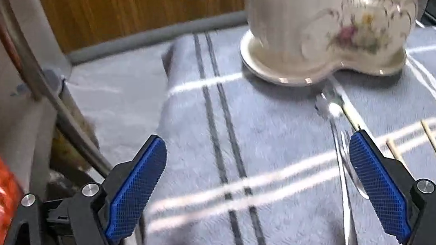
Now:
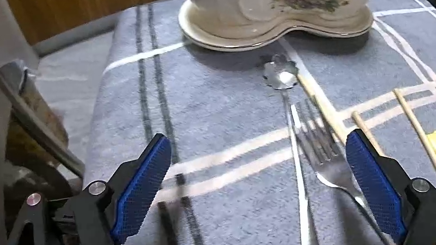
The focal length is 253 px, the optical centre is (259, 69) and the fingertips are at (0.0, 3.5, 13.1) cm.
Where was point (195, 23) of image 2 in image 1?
[257, 58]
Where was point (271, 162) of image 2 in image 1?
[322, 178]
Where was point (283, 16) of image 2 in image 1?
[334, 56]
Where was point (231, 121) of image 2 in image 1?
[289, 144]
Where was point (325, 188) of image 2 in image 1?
[364, 200]
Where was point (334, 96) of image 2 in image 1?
[372, 125]
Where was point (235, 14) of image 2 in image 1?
[297, 55]
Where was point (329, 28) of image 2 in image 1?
[370, 67]
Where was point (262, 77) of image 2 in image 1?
[313, 108]
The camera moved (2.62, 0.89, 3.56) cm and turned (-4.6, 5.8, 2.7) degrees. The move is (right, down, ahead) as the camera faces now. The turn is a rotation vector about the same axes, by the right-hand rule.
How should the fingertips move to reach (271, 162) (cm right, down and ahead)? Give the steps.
Match in image 1: (322, 178)
Lens distortion: too large to triangulate
Estimated depth ≈ 15.2 cm
Right of the camera ≈ 0.8 cm
Down from the camera ≈ 5.9 cm
Offset = (right, down, depth) − fingertips = (0.8, 5.9, 15.2) − (0.0, 3.5, 13.1) = (0.8, 2.4, 2.1) cm
Is that point where the fingertips would close? no
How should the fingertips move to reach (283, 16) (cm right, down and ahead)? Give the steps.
Match in image 1: (334, 56)
Lens distortion: too large to triangulate
Estimated depth ≈ 20.5 cm
Right of the camera = (x − centre x) × depth ÷ focal length = (283 − 259) × 20.5 ÷ 253 = 1.9 cm
Down from the camera = (y − centre y) × depth ÷ focal length = (16 − 69) × 20.5 ÷ 253 = -4.3 cm
Offset = (right, down, depth) − fingertips = (1.9, -4.3, 20.5) − (0.0, 3.5, 13.1) = (1.9, -7.8, 7.4) cm
Is that point where the fingertips would close? no
